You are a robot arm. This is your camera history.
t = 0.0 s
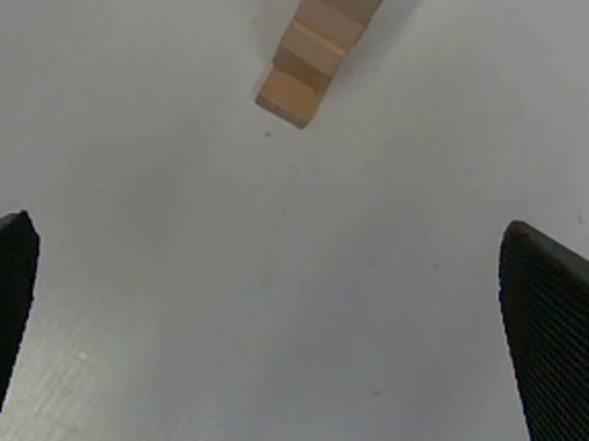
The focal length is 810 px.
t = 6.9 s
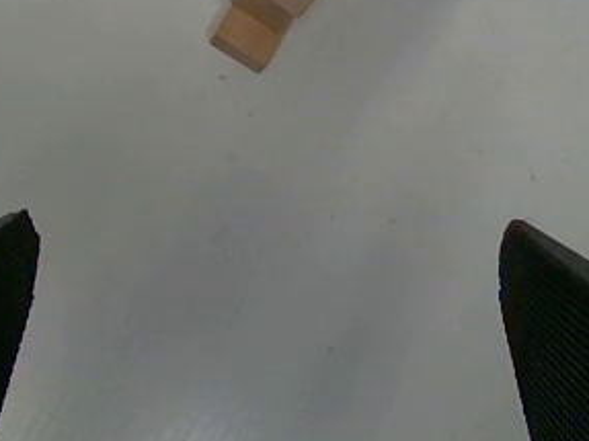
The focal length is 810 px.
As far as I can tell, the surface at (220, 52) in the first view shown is 16.8 inches from the camera.
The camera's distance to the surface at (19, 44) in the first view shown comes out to 16.2 inches.
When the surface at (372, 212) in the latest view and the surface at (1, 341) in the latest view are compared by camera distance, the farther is the surface at (372, 212) in the latest view.
